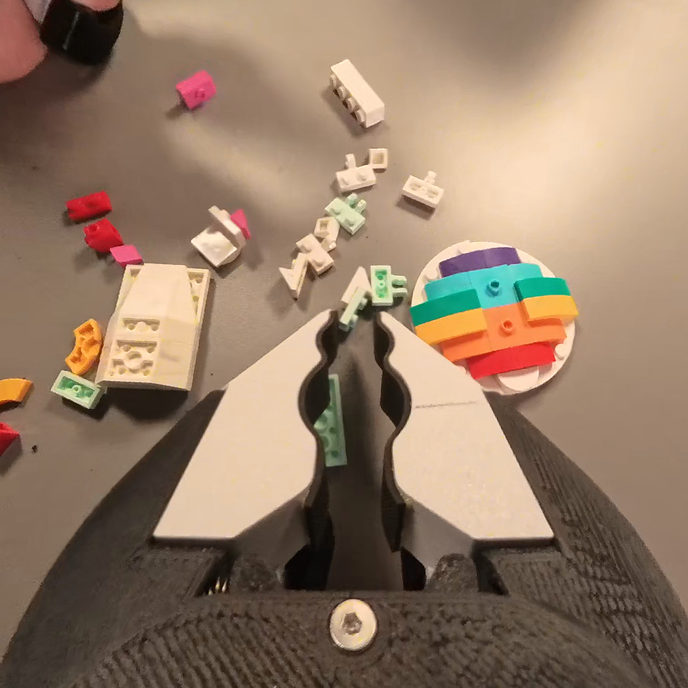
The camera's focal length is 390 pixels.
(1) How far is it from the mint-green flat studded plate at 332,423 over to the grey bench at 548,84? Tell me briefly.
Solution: Roughly 0.195 m in a straight line.
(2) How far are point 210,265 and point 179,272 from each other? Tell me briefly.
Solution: 0.014 m
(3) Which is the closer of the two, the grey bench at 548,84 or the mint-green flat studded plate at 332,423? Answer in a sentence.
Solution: That would be the mint-green flat studded plate.
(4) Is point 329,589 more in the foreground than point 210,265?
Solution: Yep
